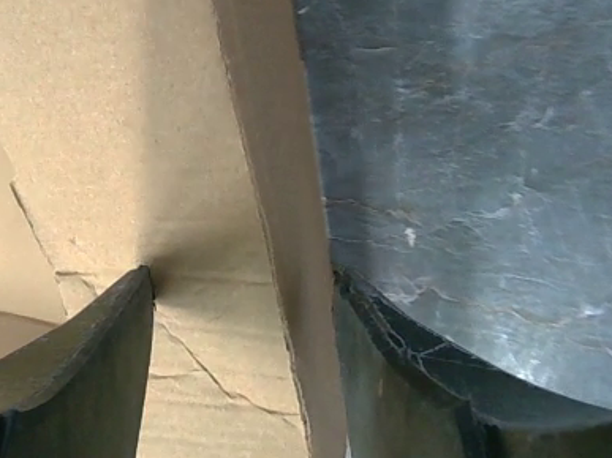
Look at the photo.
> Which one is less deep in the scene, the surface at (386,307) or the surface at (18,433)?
The surface at (18,433).
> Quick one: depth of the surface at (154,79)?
0.120 m.
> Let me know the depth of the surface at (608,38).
0.145 m.
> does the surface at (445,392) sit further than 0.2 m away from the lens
No.
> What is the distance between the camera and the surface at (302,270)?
0.151 m.
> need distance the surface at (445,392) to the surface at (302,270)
0.074 m.
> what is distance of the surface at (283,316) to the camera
0.137 m.
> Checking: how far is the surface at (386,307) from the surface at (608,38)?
0.083 m.
